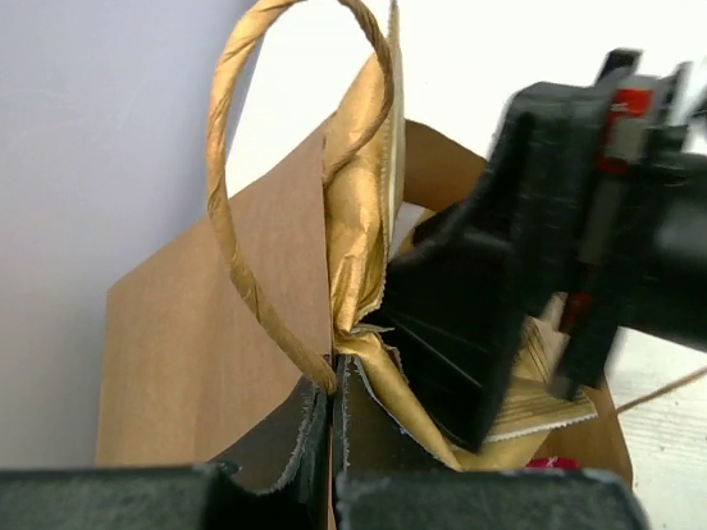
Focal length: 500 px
**Does the camera see the spot at (x=684, y=508) from a shorter distance than the spot at (x=123, y=64)?**
Yes

**Does the camera see the spot at (x=361, y=397) from a shorter distance than the spot at (x=12, y=297)?**
Yes

**Does the camera see the spot at (x=9, y=407) from a shorter distance than the spot at (x=365, y=443)?**
No

**distance from camera to the spot at (x=37, y=310) (centimetres)? A rough figure will do. Don't use digits.**
Thirty-seven centimetres

**Calculate the distance from the spot at (x=684, y=508) to the spot at (x=361, y=397). Answer in centimetres. A rough figure will do. Don't use digits.**
Thirty-nine centimetres

